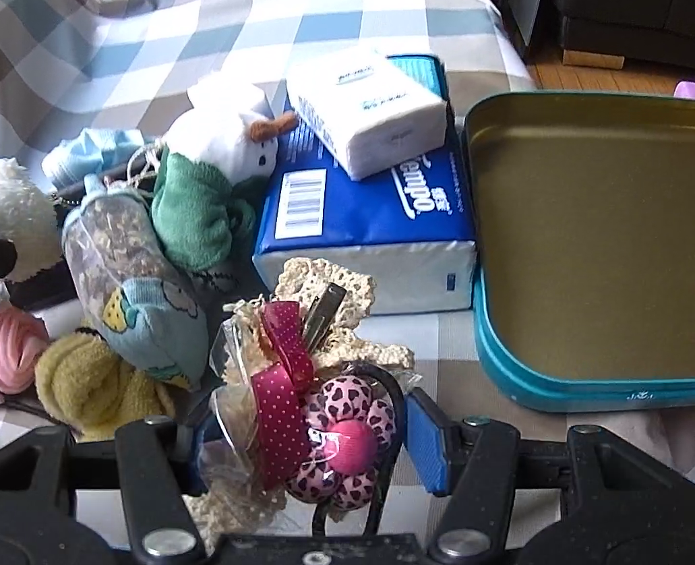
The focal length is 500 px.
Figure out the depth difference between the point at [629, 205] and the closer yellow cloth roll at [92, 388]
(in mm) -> about 65 mm
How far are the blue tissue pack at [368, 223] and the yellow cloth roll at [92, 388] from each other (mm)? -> about 145 mm
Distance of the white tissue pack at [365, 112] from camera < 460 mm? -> yes
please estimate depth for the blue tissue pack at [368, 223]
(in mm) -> about 212 mm
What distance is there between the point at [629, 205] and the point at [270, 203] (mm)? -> about 212 mm
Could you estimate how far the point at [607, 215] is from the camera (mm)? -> about 268 mm
